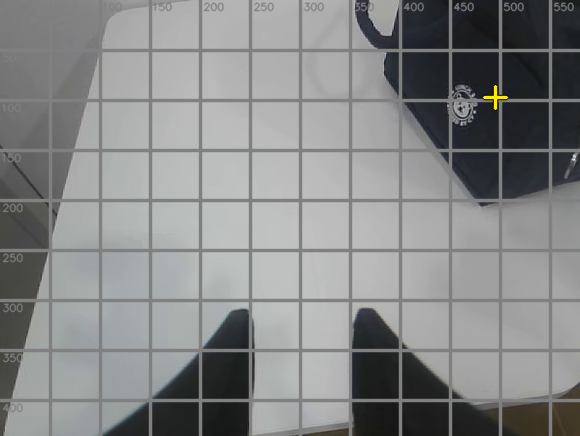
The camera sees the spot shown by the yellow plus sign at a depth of 14.7 in.
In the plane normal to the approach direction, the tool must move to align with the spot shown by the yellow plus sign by 6.1 in right and 1.1 in up.
